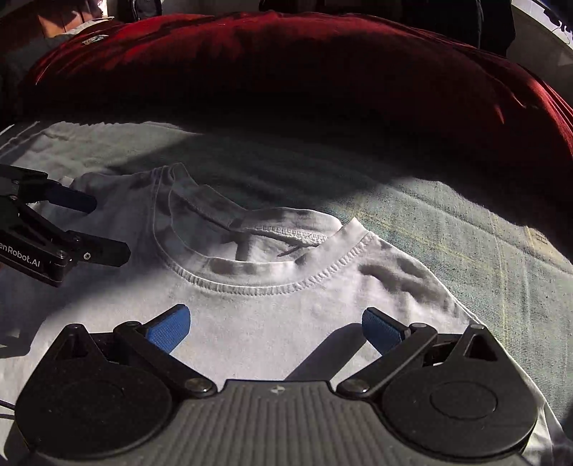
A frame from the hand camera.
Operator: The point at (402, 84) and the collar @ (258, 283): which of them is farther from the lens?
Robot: That would be the point at (402, 84).
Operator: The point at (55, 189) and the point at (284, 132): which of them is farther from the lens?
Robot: That would be the point at (284, 132).
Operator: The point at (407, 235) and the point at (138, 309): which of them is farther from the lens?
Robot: That would be the point at (407, 235).
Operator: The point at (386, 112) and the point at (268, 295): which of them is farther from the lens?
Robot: That would be the point at (386, 112).
